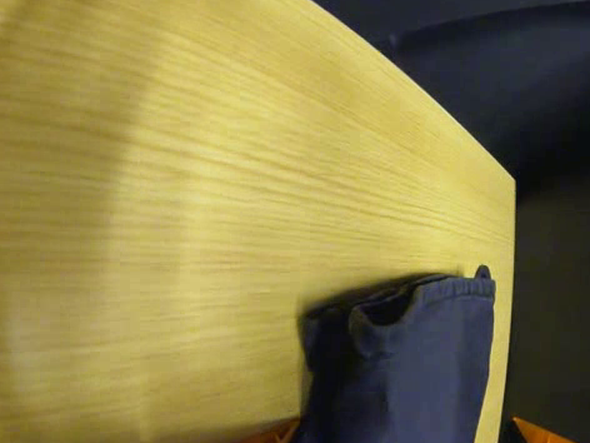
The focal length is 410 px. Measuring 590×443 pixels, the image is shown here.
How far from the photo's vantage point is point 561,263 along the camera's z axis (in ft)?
1.177

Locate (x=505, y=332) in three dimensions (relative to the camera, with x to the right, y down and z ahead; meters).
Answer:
(0.225, 0.136, 0.373)

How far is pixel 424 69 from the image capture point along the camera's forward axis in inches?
20.23

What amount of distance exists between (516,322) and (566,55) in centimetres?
38.3

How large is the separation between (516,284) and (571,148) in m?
0.196

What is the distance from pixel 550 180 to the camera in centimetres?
38.5

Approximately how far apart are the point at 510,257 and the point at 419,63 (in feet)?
1.102

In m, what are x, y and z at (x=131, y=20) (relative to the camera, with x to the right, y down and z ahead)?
(-0.060, -0.075, 0.110)

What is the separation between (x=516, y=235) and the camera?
1.338 ft

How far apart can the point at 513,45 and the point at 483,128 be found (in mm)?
137

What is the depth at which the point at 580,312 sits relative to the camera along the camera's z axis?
330 millimetres

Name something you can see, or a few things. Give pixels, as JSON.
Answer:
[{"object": "counter", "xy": [121, 185]}, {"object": "jeans", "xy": [396, 412]}, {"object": "cuffs", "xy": [420, 292]}]

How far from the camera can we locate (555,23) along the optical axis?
36.2 centimetres

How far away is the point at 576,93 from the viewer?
365 mm

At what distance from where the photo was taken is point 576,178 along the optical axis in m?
0.359
